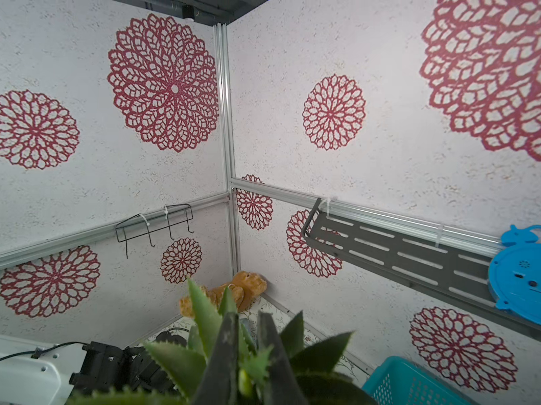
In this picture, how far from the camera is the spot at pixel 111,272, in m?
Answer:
Around 0.675 m
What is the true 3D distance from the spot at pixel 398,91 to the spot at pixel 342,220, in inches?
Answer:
Around 11.5 in
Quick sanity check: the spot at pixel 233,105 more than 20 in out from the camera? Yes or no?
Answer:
Yes
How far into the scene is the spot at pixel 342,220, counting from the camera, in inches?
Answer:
Around 24.0 in
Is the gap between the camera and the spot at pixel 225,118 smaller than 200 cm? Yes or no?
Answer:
Yes
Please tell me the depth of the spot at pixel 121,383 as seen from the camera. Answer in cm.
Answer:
Around 32.6 cm
